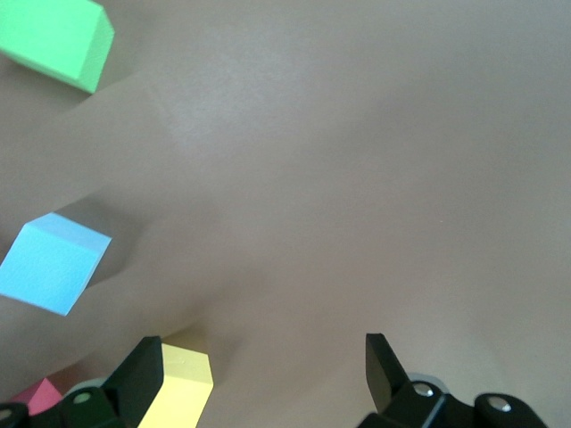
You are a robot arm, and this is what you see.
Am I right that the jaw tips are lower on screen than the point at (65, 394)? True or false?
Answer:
False.
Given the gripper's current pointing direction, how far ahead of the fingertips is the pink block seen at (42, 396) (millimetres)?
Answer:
Approx. 153 millimetres.
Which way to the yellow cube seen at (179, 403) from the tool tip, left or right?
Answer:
Left.
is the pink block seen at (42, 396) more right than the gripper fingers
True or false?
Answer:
False.
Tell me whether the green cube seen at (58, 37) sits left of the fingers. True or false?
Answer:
True.
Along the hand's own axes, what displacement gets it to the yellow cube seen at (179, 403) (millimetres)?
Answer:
Left: 93 millimetres, then down: 142 millimetres, then forward: 155 millimetres.
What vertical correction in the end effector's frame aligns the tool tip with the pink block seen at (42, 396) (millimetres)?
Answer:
Down: 133 millimetres.
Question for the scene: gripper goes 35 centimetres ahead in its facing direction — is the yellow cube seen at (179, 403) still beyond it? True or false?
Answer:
False.
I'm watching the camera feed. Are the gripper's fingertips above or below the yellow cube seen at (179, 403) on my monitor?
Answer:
Above.
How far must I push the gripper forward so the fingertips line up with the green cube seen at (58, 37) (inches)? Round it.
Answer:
Approx. 5 inches.
